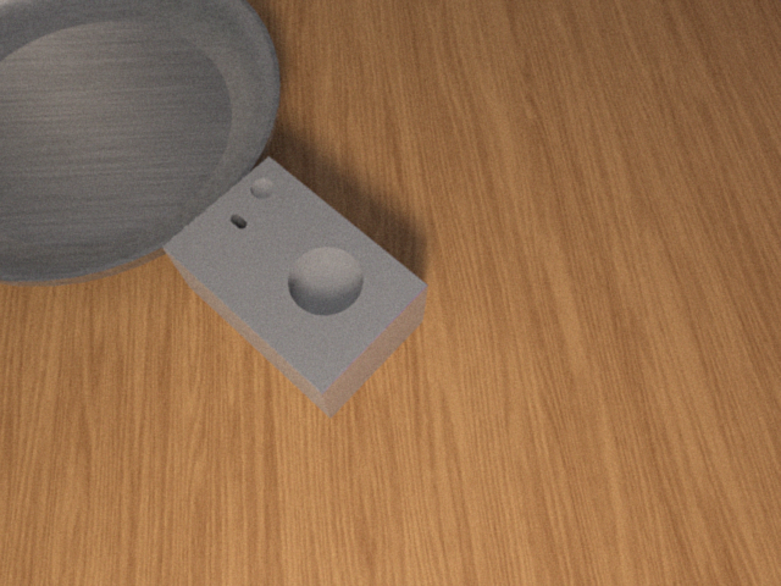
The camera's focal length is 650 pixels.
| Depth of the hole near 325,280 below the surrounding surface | 0.015 meters |
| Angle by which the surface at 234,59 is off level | 24° |
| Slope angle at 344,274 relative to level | 1° |
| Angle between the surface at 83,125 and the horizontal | 0° |
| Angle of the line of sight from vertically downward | 24° |
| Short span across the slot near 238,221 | 0.005 meters |
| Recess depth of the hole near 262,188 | 0.004 meters |
